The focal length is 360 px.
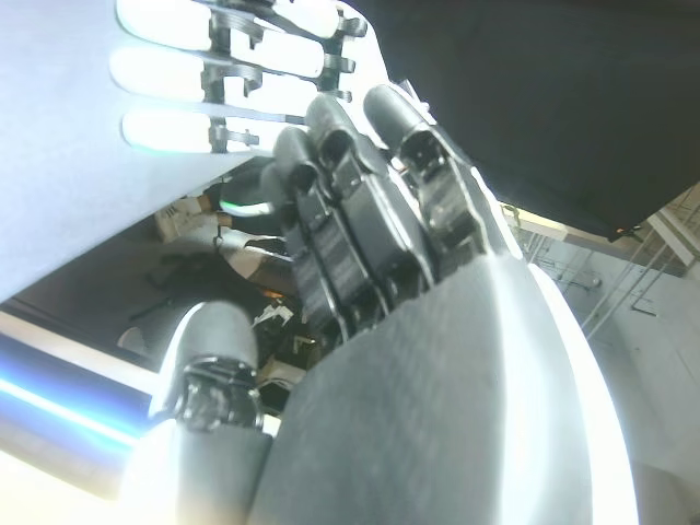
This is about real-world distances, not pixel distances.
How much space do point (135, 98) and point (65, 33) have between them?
54mm

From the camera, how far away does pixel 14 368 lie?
392 millimetres

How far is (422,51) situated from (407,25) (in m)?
0.058

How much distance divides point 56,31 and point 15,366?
366mm

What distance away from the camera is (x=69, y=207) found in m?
0.264

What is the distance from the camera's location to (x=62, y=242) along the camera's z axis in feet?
0.862

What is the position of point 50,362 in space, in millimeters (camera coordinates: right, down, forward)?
(-370, 95, 404)

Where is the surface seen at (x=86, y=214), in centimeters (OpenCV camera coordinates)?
(-22.6, -5.1, 28.0)

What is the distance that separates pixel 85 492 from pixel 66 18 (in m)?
0.387

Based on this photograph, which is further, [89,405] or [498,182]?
[498,182]

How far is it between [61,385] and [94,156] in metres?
0.267

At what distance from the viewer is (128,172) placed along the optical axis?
32.0 cm

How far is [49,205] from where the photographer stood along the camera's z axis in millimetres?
246

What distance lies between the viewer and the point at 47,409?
1.181ft

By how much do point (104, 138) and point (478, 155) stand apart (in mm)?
786

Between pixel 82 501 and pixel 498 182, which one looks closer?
pixel 82 501

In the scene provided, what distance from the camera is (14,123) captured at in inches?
8.38

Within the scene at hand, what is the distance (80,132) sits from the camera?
0.261m

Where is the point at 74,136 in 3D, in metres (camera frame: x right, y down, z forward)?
(-0.218, -0.104, 0.257)

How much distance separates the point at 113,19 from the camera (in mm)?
273
